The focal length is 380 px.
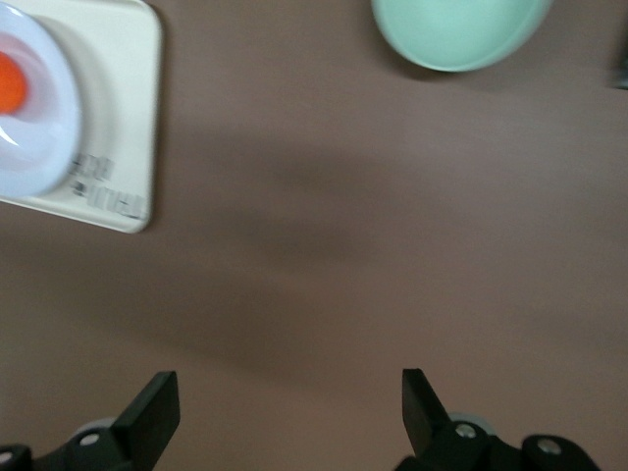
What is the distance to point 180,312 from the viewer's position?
0.50 metres

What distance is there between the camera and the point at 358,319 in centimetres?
44.6

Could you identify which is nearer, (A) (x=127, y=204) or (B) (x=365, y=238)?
(B) (x=365, y=238)

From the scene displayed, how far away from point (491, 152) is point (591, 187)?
3.91 inches

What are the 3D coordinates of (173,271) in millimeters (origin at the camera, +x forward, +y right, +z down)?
(487, -184, 44)

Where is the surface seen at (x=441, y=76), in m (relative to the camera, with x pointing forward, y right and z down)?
(0.371, 0.122, -0.158)

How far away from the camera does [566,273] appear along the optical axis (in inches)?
15.13

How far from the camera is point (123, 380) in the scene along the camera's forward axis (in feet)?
1.79

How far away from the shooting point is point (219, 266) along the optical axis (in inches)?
18.55

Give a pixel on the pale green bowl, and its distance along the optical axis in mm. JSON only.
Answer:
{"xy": [459, 29], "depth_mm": 345}

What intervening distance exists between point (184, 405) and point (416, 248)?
389 mm

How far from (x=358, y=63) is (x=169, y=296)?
366 millimetres

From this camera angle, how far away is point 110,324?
529mm

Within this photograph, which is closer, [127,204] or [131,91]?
[131,91]

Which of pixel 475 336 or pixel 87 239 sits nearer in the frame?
pixel 475 336

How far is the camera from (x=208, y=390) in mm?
516

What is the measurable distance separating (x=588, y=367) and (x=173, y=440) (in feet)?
1.78

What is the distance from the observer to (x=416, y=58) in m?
0.34
